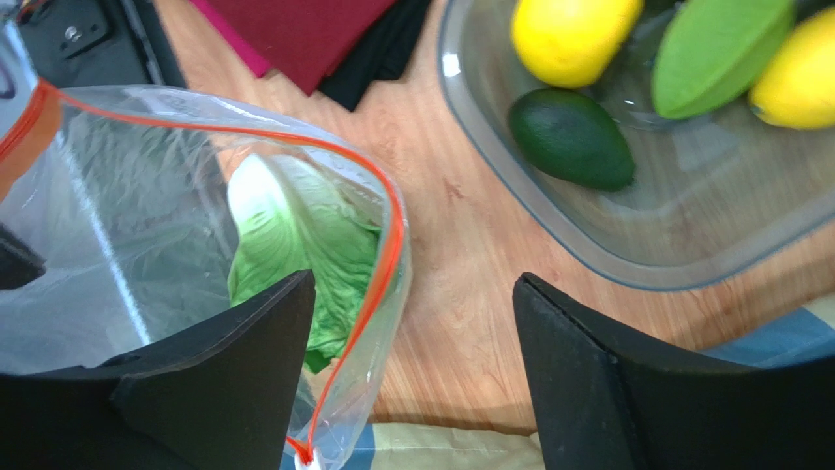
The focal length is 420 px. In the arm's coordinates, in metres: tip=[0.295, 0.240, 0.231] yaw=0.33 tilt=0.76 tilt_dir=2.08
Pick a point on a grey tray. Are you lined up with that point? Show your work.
Grey tray: pixel (588, 250)
Spot straight below the gripper: (456, 218)
Gap right in the image ≈ 0.090 m
Gap up in the image ≈ -0.012 m
Image right, in the arm's axes = (cos(yaw), sin(yaw)) = (cos(0.33), sin(0.33)) = (0.946, 0.324)
Image up, in the arm's axes = (-sin(yaw), cos(yaw)) = (-0.324, 0.946)
Move = gap right × image right + gap up × image up = 0.090 × (0.946, 0.324) + (-0.012) × (-0.324, 0.946) = (0.089, 0.018) m
New position = tip + move = (0.295, 0.240) + (0.089, 0.018) = (0.384, 0.258) m
Length of the move = √(0.089² + 0.018²) = 0.091 m
Lined up (within 0.02 m)? 0.091 ≥ 0.02, so no
